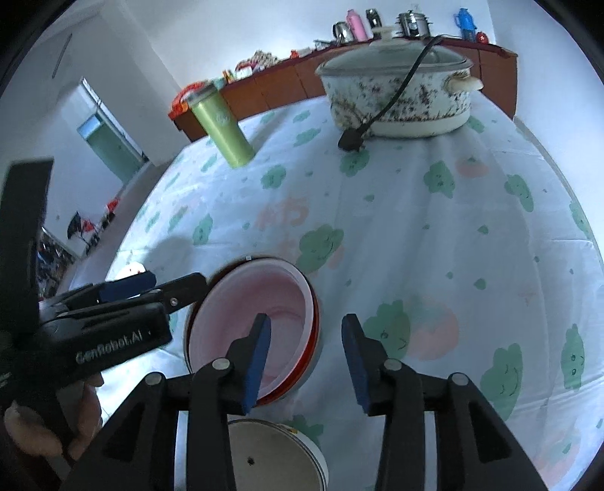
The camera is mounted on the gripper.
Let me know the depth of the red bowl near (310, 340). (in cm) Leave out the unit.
13.9
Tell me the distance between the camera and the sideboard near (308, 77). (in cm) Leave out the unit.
158.9
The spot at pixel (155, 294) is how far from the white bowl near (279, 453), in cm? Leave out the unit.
14.2
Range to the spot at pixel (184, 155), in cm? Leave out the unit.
67.6
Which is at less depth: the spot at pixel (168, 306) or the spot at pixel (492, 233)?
spot at pixel (168, 306)
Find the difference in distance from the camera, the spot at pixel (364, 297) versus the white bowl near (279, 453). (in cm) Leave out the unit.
8.2
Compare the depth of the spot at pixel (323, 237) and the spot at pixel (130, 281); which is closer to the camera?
spot at pixel (130, 281)
